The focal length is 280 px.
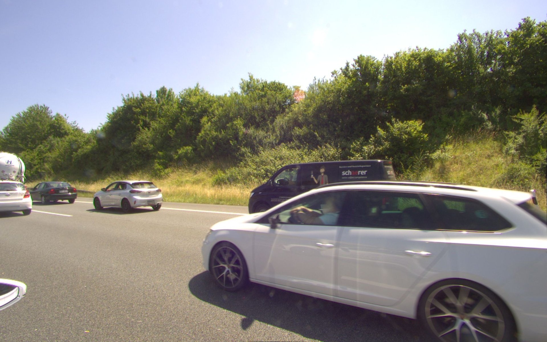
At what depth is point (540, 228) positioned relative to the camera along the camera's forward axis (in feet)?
7.29

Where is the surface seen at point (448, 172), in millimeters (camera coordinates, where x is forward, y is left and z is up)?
(15717, -9827, 183)

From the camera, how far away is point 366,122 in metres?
22.8

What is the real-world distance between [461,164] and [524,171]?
3.66m

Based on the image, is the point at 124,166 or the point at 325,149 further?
the point at 124,166

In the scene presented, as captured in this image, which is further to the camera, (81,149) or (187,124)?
(81,149)

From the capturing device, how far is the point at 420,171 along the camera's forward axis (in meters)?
14.9

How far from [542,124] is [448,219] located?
20281 millimetres

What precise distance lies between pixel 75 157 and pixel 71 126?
868 inches

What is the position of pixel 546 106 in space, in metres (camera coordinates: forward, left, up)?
(17.78, -17.34, 4.28)

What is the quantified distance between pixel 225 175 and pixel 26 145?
164 ft

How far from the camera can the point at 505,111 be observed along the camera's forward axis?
62.8ft

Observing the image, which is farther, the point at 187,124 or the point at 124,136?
the point at 124,136

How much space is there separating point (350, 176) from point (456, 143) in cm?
1428

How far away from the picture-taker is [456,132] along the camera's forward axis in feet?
61.3

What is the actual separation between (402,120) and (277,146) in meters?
9.76

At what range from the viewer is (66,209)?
14.2m

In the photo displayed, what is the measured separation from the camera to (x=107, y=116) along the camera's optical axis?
125ft

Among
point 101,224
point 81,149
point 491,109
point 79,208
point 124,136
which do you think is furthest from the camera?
point 81,149

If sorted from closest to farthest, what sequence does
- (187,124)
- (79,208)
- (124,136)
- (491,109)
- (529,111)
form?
1. (79,208)
2. (529,111)
3. (491,109)
4. (187,124)
5. (124,136)

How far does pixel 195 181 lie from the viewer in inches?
989

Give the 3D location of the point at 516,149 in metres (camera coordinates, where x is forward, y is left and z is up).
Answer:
(15.62, -13.57, 1.44)

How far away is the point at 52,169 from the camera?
148 ft
